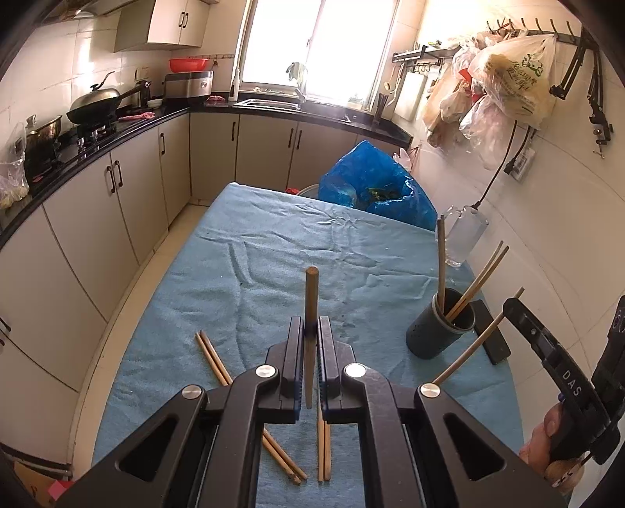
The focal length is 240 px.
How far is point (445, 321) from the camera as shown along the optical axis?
0.292 m

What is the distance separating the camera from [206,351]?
0.931 feet

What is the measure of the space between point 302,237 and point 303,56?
1857 mm

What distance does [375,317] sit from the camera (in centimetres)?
39.5

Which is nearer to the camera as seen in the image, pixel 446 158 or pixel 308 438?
pixel 308 438

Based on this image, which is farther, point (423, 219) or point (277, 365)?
point (423, 219)

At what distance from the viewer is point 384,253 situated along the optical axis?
1.744ft

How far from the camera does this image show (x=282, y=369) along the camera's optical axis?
80 mm

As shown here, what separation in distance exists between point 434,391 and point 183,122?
1.664 m

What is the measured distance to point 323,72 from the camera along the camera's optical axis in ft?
4.960

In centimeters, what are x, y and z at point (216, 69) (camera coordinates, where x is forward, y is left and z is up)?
(138.2, 76.0, 156.5)

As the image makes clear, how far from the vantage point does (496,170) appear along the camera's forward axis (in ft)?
1.886

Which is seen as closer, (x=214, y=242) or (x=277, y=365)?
(x=277, y=365)

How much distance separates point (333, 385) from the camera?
2.85 inches

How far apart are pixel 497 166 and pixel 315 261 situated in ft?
2.240

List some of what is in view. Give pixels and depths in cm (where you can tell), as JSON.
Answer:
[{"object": "wooden chopstick", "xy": [311, 297]}, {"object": "blue plastic bag", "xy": [374, 192], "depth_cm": 90.2}]

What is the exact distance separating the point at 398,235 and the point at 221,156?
134.5 cm

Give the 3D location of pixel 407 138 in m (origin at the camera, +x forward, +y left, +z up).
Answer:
(1.334, -0.640, 0.810)
